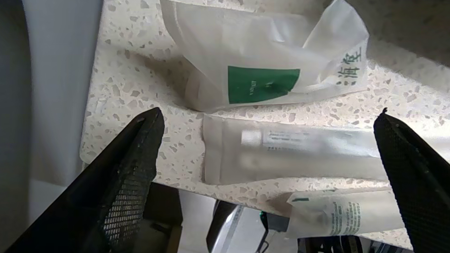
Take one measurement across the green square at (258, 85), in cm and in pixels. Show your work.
Actual size ≈ 2.8 cm
Edge pixels: (227, 84), (293, 87)
Size in pixels = √((293 − 227)² + (87 − 84)²) = 66 px
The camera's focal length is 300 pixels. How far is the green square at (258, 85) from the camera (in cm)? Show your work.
Distance = focal length × actual size / size in pixels = 300 × 2.8 / 66 = 12.7 cm
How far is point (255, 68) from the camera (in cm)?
11.5
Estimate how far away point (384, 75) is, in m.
0.154
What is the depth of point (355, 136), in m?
0.162
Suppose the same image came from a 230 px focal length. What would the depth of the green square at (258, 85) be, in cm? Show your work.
Distance = focal length × actual size / size in pixels = 230 × 2.8 / 66 = 9.8 cm
